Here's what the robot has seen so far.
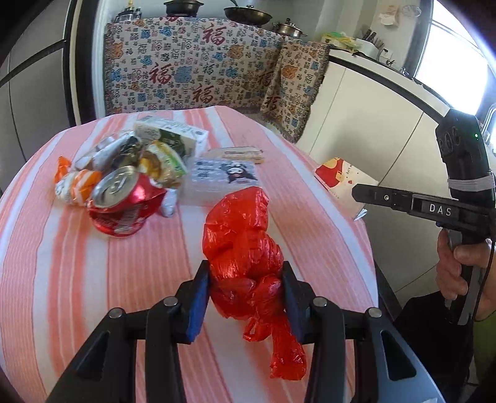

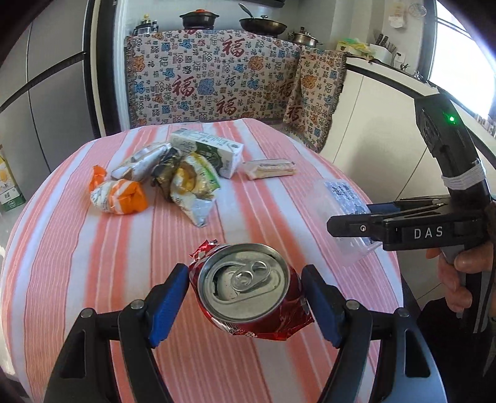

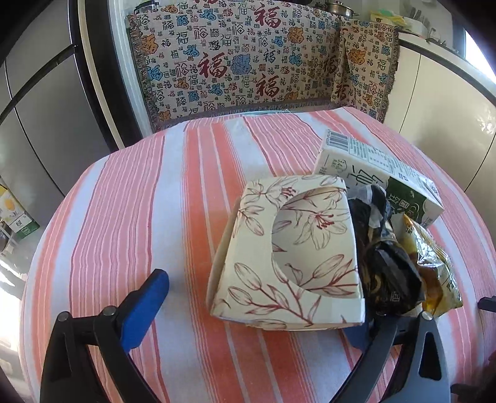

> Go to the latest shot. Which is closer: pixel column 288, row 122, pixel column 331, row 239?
pixel column 331, row 239
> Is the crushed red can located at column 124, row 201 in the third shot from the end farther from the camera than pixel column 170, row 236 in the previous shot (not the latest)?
nope
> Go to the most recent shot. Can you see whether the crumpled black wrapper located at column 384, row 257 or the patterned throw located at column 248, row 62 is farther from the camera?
patterned throw
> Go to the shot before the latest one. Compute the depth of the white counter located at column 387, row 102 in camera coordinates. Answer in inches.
20.1
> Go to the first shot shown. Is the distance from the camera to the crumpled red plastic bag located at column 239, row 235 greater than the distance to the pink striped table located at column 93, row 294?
nope
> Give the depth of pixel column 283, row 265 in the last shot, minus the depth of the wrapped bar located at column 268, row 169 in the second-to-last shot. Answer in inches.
-8.2
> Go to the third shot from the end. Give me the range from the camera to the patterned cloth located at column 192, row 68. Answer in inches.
28.6
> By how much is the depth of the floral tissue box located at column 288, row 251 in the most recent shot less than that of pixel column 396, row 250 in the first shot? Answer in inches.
19.8
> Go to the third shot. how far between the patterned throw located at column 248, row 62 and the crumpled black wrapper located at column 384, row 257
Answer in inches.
33.2
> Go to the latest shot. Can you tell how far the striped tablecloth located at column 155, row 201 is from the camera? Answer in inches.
5.9
